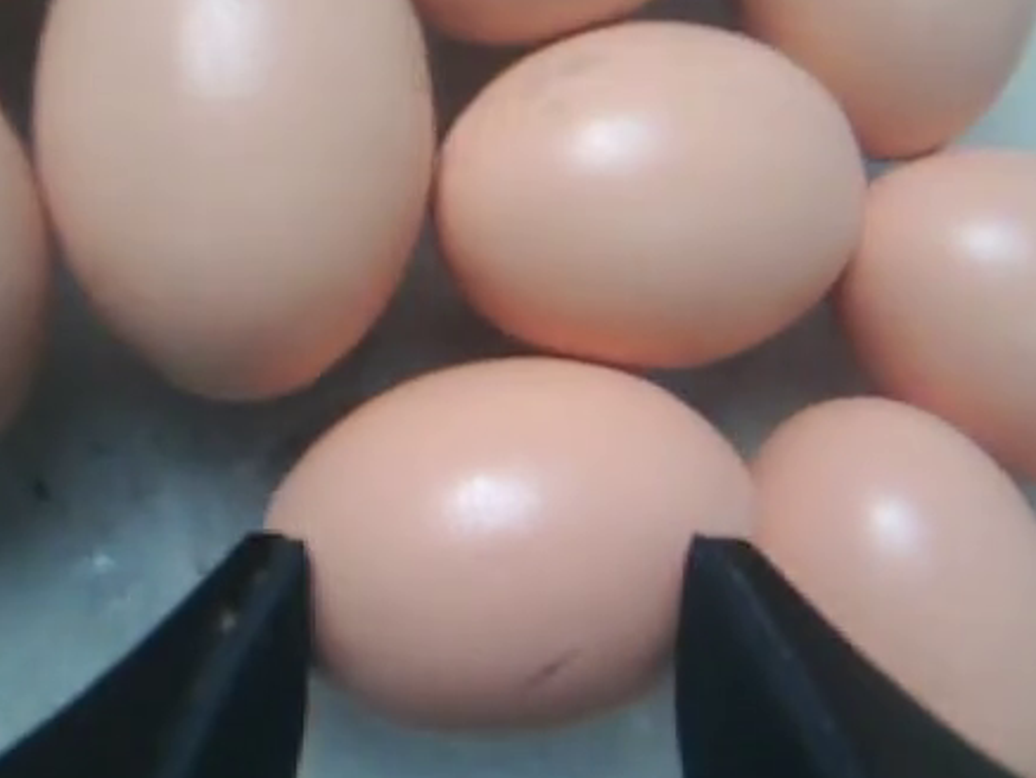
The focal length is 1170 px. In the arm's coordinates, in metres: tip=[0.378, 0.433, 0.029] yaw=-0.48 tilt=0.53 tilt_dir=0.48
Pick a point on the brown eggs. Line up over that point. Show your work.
Brown eggs: pixel (510, 534)
Where the gripper would land: (501, 618)
Error right in the picture ≈ -0.002 m
Error up in the picture ≈ 0.009 m
Picture right, in the arm's axes = (cos(yaw), sin(yaw)) = (cos(-0.48), sin(-0.48)) = (0.887, -0.462)
Picture up, in the arm's axes = (-sin(yaw), cos(yaw)) = (0.462, 0.887)
Move = error right × picture right + error up × picture up = -0.002 × (0.887, -0.462) + 0.009 × (0.462, 0.887) = (0.002, 0.009) m
Target = tip + move = (0.378, 0.433) + (0.002, 0.009) = (0.380, 0.442) m
Distance to move = √(0.002² + 0.009²) = 0.009 m
Lined up already (within 0.02 m)? 0.009 < 0.02, so yes
